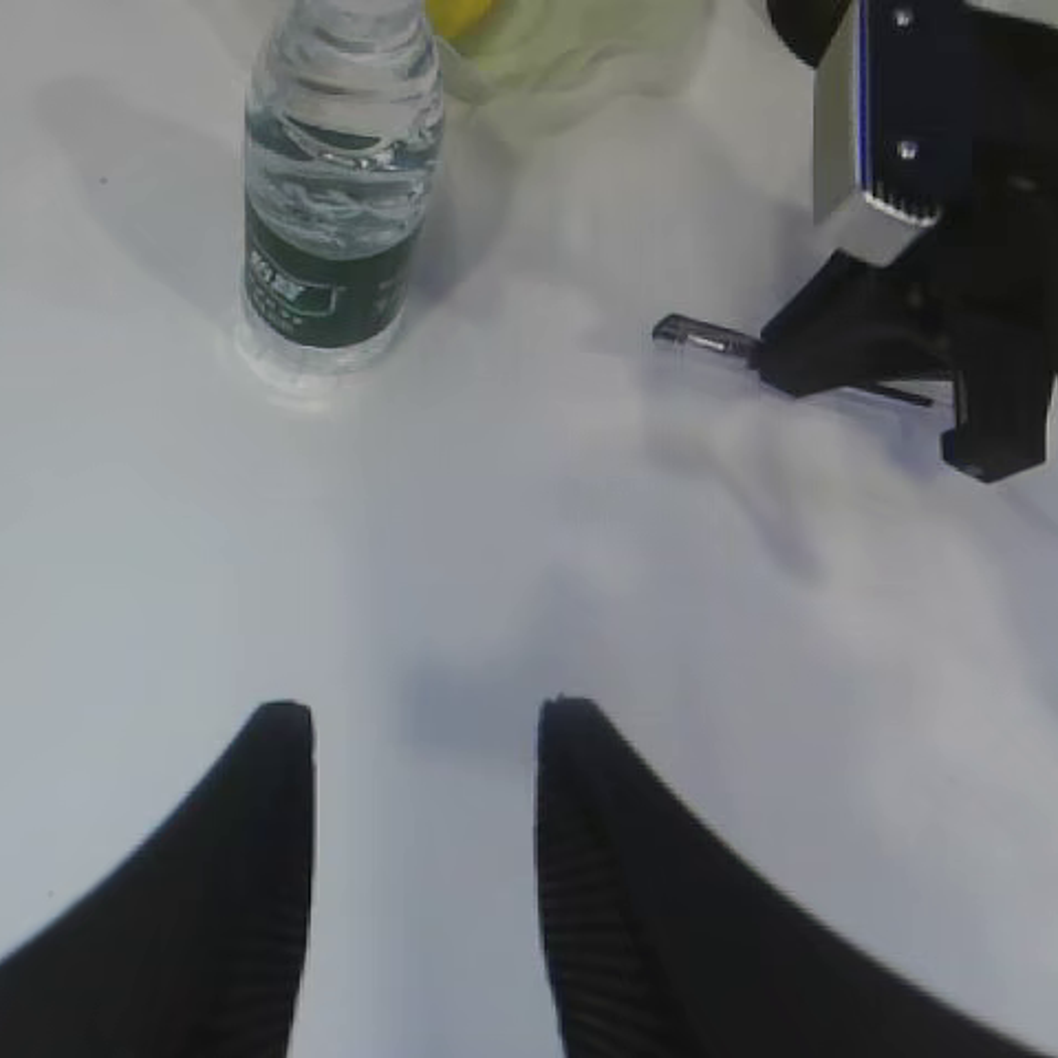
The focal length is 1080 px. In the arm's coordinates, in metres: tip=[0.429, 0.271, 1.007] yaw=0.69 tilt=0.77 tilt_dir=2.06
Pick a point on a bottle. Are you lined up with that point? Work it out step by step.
Bottle: at (347, 82)
Where the gripper would land if it went straight down: (271, 876)
Offset right in the picture ≈ -0.001 m
Offset up in the picture ≈ 0.187 m
Picture right, in the arm's axes = (cos(yaw), sin(yaw)) = (cos(0.69), sin(0.69)) = (0.771, 0.637)
Picture up, in the arm's axes = (-sin(yaw), cos(yaw)) = (-0.637, 0.771)
Move = offset right × picture right + offset up × picture up = -0.001 × (0.771, 0.637) + 0.187 × (-0.637, 0.771) = (-0.120, 0.144) m
Target = tip + move = (0.429, 0.271) + (-0.120, 0.144) = (0.309, 0.415) m
Distance to move = √((-0.120)² + 0.144²) = 0.187 m
Lined up (within 0.02 m)? 0.187 ≥ 0.02, so no
